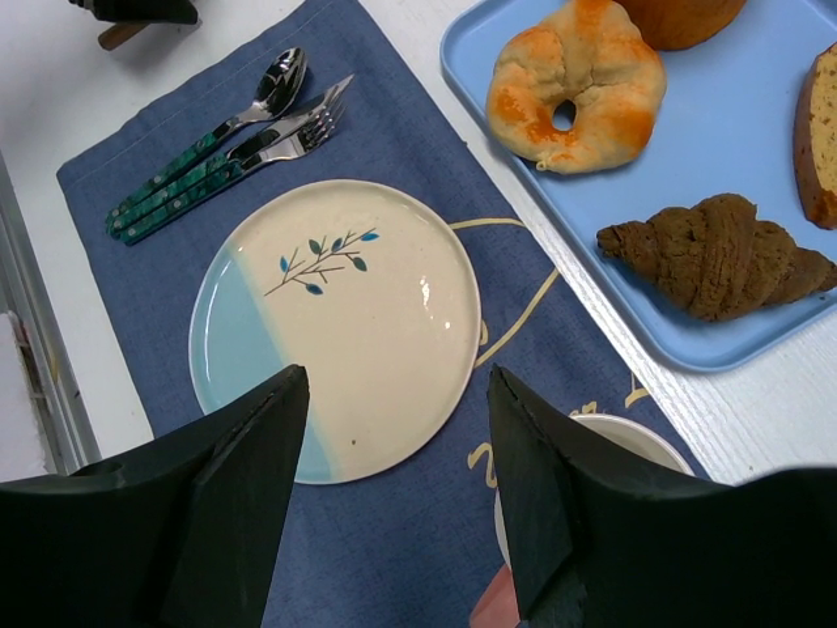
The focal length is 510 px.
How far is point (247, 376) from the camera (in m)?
0.356
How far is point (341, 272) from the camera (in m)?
0.357
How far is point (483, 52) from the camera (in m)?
0.374
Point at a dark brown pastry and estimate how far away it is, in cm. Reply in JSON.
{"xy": [713, 255], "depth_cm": 26.0}
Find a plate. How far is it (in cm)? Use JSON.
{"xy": [338, 321], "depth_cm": 35.0}
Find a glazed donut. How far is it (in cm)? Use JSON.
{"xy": [576, 81], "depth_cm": 31.5}
